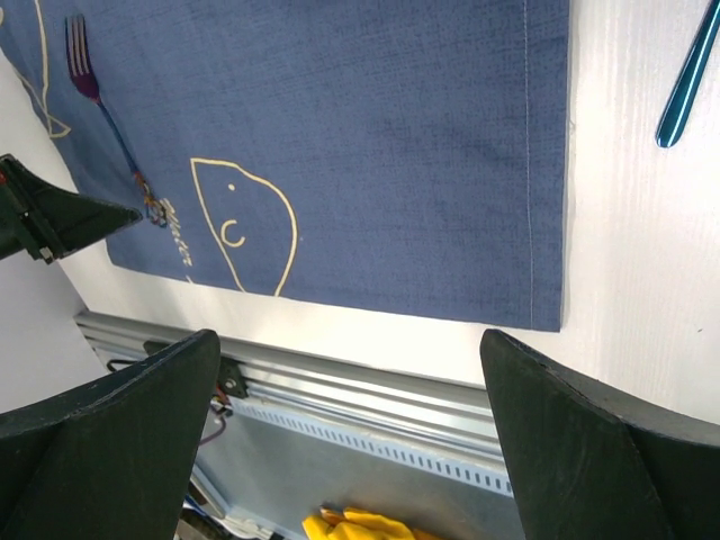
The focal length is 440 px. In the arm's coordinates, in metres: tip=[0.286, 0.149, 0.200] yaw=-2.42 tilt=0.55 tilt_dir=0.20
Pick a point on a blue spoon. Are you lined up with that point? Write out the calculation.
Blue spoon: pixel (673, 120)
Where the gripper would land: (485, 163)
Error right in the picture: about 0.092 m
Error up in the picture: about 0.039 m
Picture right, in the arm's axes = (cos(yaw), sin(yaw)) = (cos(-2.42), sin(-2.42)) = (-0.751, -0.661)
Picture up, in the arm's axes = (-sin(yaw), cos(yaw)) = (0.661, -0.751)
Move = error right * picture right + error up * picture up = 0.092 * (-0.751, -0.661) + 0.039 * (0.661, -0.751) = (-0.043, -0.090) m
Target = tip + move = (0.286, 0.149) + (-0.043, -0.090) = (0.243, 0.059) m
Length of the move = sqrt((-0.043)^2 + (-0.090)^2) = 0.100 m
Lined up (within 0.02 m)? 0.100 >= 0.02, so no
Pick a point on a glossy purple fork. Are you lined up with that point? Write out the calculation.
Glossy purple fork: pixel (83, 78)
Where the gripper would land: (485, 163)
Error right in the picture: about -0.382 m
Error up in the picture: about 0.015 m
Picture right, in the arm's axes = (cos(yaw), sin(yaw)) = (cos(-2.42), sin(-2.42)) = (-0.751, -0.661)
Picture up, in the arm's axes = (-sin(yaw), cos(yaw)) = (0.661, -0.751)
Move = error right * picture right + error up * picture up = -0.382 * (-0.751, -0.661) + 0.015 * (0.661, -0.751) = (0.297, 0.241) m
Target = tip + move = (0.286, 0.149) + (0.297, 0.241) = (0.583, 0.390) m
Length of the move = sqrt(0.297^2 + 0.241^2) = 0.382 m
Lined up (within 0.02 m)? 0.382 >= 0.02, so no
